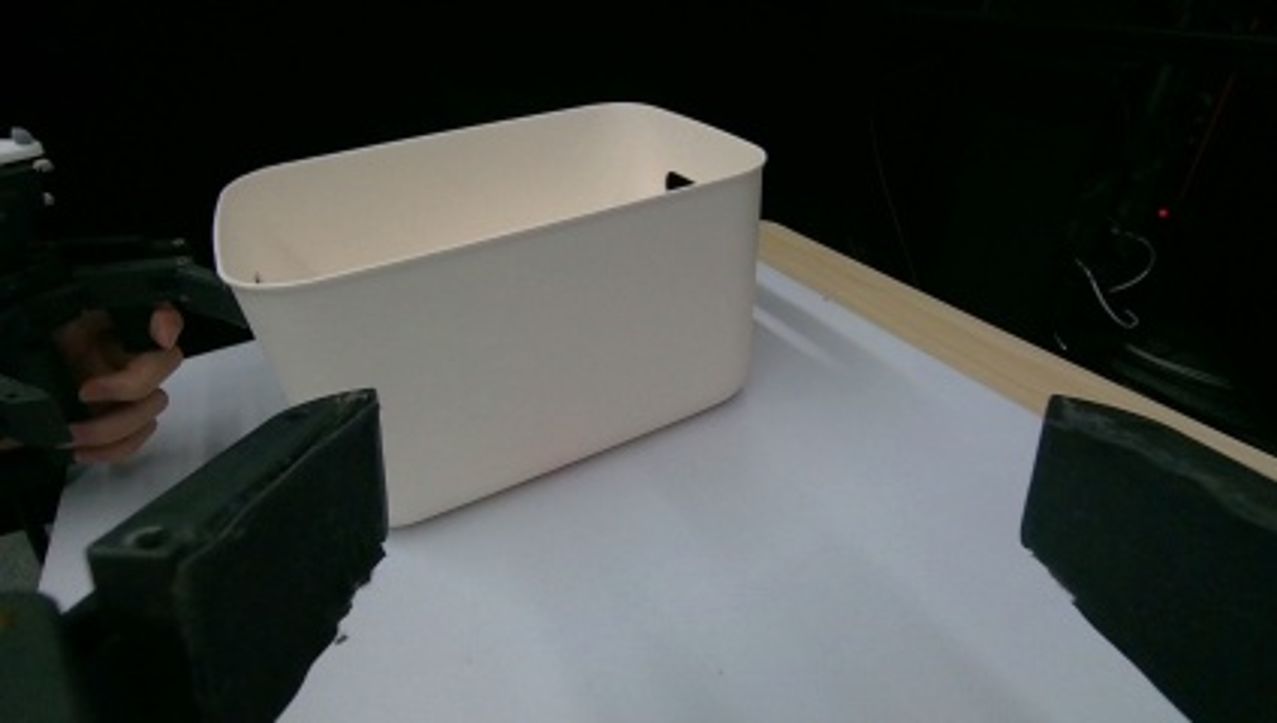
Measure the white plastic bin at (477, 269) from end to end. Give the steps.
Physical size ≈ 23.2 cm
Edges: (269, 358), (754, 263)
Size in pixels = √((754 − 269)² + (358 − 263)²) = 494 px
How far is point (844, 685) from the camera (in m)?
0.249
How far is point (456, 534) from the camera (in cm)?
33.2
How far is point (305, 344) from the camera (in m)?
0.256
